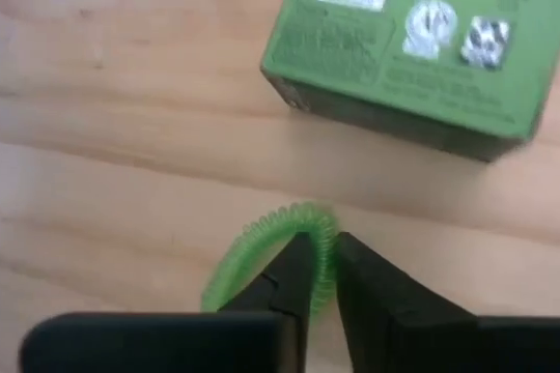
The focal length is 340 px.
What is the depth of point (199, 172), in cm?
12.4
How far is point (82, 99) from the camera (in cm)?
14.1
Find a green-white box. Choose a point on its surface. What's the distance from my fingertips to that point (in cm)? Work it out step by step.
Where the fingertips would meet: at (329, 246), depth ≈ 10.9 cm
Green-white box: at (414, 57), depth ≈ 8.1 cm
Ahead = object depth - fingertip depth = 8.1 - 10.9 = -2.8 cm
Right of the fingertips ≈ 1.8 cm
Down from the fingertips ≈ -5.0 cm
Distance = √(ahead² + right² + down²) = √((-2.8)² + 1.8² + (-5.0)²) = 6.0 cm
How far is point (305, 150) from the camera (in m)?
0.115
